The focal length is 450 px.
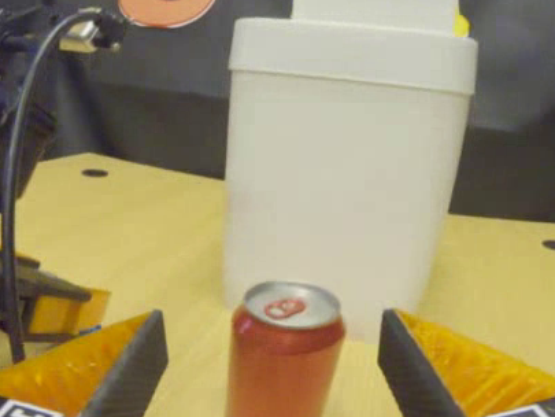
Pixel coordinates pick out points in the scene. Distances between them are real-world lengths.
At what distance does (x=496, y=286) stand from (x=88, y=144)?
961mm

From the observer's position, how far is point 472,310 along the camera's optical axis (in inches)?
17.19

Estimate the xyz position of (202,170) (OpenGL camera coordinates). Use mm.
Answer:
(-163, 90, -939)

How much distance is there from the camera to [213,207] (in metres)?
0.719

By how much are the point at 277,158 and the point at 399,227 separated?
113 millimetres

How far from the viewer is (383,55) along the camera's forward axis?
0.935 ft

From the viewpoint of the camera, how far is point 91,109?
0.990m

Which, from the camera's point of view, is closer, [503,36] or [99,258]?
[99,258]

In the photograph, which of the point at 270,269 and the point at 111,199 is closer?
the point at 270,269

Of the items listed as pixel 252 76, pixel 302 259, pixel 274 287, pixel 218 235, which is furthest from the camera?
pixel 218 235

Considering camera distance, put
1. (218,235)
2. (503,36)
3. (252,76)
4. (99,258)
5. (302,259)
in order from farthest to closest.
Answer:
(503,36) → (218,235) → (99,258) → (302,259) → (252,76)

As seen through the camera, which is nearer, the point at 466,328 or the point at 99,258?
the point at 466,328

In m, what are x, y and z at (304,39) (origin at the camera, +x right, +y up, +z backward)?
(0.020, 0.139, -0.297)

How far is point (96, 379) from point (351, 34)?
0.283 metres

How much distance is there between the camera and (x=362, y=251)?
34.7 centimetres

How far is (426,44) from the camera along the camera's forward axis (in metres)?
0.274

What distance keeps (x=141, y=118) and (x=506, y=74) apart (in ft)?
2.557

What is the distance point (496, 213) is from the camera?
779 millimetres

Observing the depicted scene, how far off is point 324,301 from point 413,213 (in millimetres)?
120

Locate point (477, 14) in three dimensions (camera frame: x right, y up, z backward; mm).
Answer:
(379, 395, -681)

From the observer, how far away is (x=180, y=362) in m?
0.330

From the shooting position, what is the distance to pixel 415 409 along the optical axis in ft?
0.377

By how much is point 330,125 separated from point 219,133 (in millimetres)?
616
